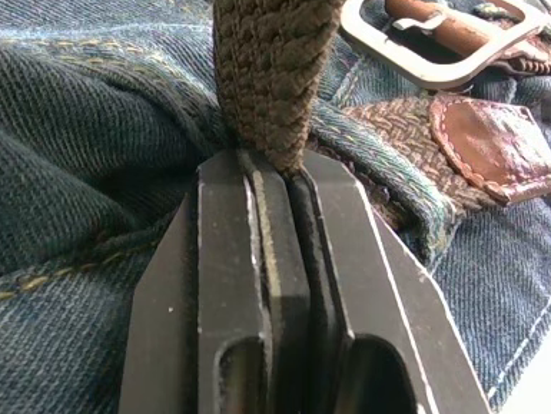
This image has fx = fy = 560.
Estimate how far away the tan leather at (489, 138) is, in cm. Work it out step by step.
Actual size ≈ 2.6 cm
Edge pixels: (467, 98), (524, 199)
Size in the image = √((524 - 467)² + (199 - 98)²) = 116 px
Depth = focal length × actual size / size in the image = 560 × 2.6 / 116 = 12.6 cm
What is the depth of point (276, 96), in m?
0.07
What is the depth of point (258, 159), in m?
0.08
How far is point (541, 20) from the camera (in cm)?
14.8
